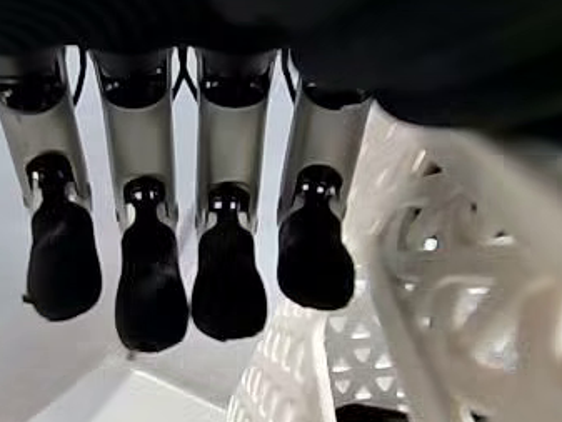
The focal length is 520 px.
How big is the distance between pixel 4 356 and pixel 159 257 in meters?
0.555

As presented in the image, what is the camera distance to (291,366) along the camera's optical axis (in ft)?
0.528

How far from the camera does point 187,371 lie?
1.942 ft

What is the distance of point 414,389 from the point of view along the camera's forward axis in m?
0.112

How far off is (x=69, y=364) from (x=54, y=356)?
20 mm

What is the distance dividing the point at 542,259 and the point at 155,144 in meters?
0.085

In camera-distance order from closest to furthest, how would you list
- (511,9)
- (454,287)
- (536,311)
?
(511,9), (536,311), (454,287)

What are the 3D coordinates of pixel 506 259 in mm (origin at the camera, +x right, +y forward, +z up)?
(41, 105, -9)

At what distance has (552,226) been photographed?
0.085m

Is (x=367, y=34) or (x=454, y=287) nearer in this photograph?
(x=367, y=34)

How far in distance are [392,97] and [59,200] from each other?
0.089 metres

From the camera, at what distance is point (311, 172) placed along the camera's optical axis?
11.6 cm

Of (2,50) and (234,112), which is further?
(234,112)

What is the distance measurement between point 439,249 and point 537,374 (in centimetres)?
3.9

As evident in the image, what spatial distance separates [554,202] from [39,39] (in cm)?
7.8

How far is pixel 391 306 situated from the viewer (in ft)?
0.421

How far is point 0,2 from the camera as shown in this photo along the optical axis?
0.201 ft

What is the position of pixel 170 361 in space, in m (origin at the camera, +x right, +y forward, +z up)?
(-0.129, 0.591, -0.178)

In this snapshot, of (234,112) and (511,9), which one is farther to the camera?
(234,112)

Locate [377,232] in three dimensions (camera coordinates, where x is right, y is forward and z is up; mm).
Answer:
(25, 143, -6)

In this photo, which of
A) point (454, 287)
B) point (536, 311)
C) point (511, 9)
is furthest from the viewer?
point (454, 287)

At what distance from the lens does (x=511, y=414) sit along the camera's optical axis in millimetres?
89

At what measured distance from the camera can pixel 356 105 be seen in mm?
108
